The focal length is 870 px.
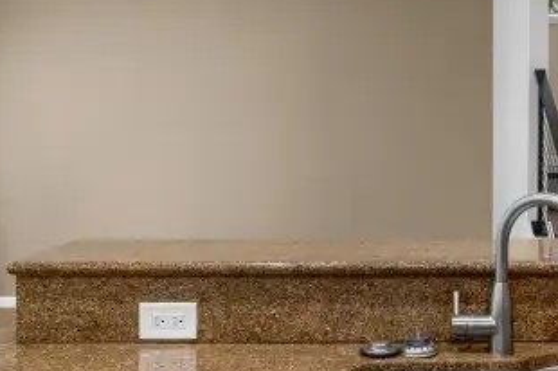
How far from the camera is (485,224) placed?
6.61 m

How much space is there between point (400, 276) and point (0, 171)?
5.81 meters

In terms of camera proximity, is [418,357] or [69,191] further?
[69,191]

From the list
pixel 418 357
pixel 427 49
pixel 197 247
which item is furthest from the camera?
pixel 427 49

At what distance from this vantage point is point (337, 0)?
6649 mm

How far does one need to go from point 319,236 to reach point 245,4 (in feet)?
6.16

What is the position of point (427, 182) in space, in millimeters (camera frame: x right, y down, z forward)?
(1139, -20, 6639)

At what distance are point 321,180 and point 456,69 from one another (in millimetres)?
1347

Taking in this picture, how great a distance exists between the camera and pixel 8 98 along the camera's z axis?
6998mm

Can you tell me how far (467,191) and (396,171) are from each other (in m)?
0.56

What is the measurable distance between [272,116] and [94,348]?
5.07 metres

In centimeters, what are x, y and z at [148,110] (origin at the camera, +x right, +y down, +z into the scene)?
(-100, -58, 686)

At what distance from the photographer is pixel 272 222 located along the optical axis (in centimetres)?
679

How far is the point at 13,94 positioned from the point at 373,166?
2.85 metres

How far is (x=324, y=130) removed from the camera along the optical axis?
6709mm

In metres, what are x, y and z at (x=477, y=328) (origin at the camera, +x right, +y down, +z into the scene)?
(0.37, 0.27, 1.62)

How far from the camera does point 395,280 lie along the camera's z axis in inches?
68.2

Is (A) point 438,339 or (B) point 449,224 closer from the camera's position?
(A) point 438,339

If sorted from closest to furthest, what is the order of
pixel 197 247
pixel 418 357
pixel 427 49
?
pixel 418 357, pixel 197 247, pixel 427 49

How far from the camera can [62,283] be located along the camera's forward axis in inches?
70.7

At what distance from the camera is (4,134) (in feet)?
23.0

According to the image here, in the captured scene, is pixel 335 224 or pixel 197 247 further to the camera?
pixel 335 224

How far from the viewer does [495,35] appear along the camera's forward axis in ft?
21.2
